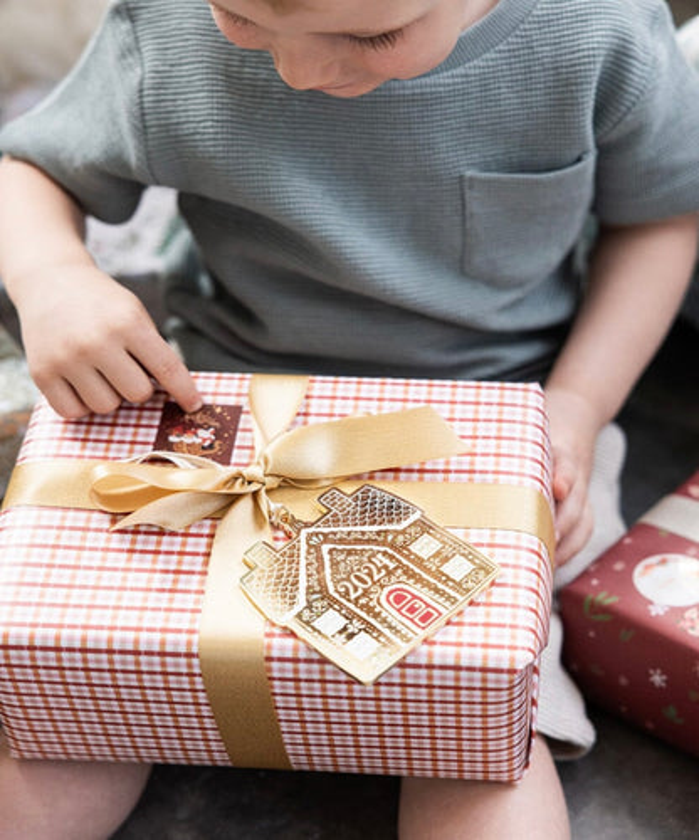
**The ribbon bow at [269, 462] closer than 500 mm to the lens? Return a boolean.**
false

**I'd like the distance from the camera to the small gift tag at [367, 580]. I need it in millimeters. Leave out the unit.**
744

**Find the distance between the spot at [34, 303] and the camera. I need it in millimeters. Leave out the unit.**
855

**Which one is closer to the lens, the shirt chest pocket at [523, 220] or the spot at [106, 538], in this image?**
spot at [106, 538]

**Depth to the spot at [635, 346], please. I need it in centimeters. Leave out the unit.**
96.7

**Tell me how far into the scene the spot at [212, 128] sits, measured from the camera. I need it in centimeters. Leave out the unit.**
87.6

